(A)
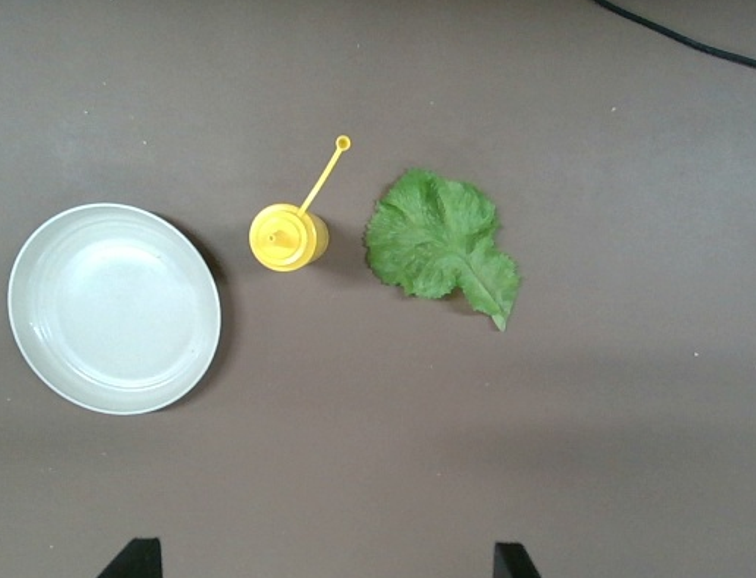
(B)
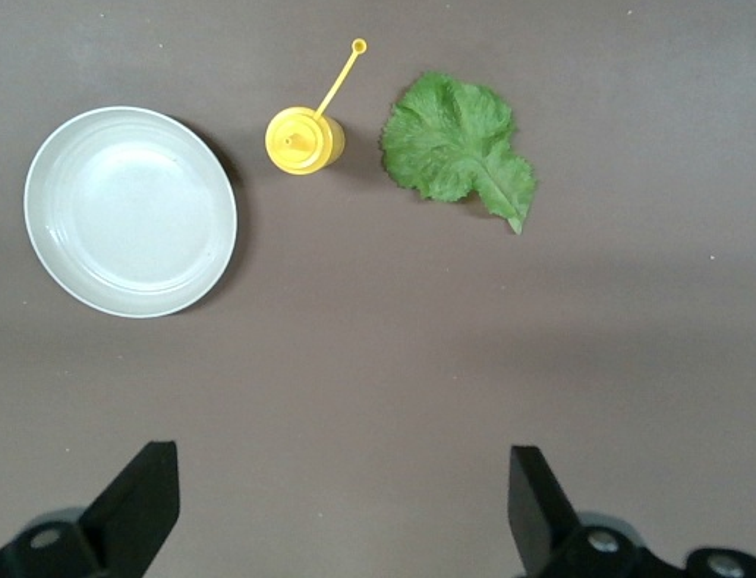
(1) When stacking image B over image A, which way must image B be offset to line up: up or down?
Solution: down
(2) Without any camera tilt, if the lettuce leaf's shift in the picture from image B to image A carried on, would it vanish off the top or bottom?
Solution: bottom
